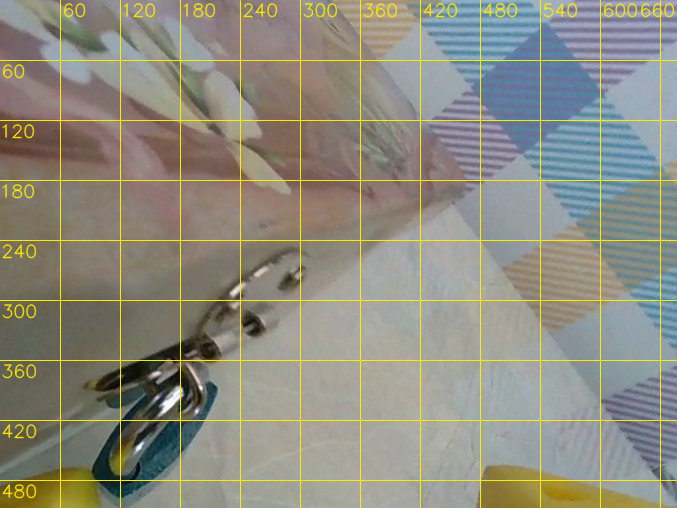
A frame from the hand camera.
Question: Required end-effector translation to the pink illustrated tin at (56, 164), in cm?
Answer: 2.2cm to the left, then 6.1cm up, then 1.7cm back.

